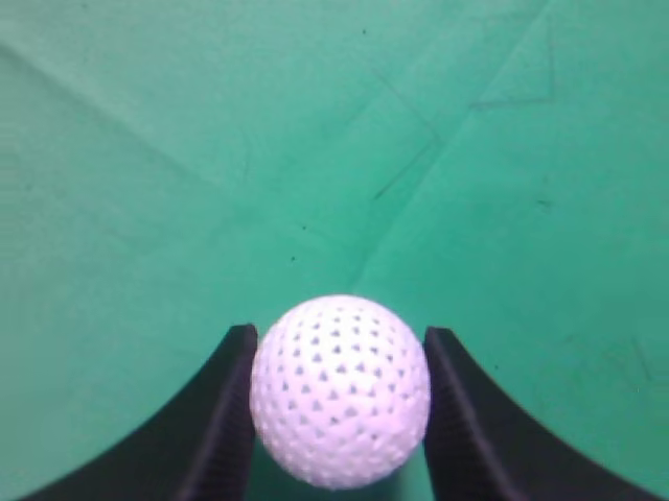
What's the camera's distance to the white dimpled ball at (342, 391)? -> roughly 9.5 centimeters
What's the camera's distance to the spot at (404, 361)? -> roughly 10.2 centimeters
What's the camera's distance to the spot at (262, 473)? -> roughly 16.9 centimeters
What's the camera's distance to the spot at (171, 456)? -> roughly 7.0 centimeters
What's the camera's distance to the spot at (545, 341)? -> roughly 18.1 centimeters
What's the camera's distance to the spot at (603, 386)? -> roughly 18.5 centimeters
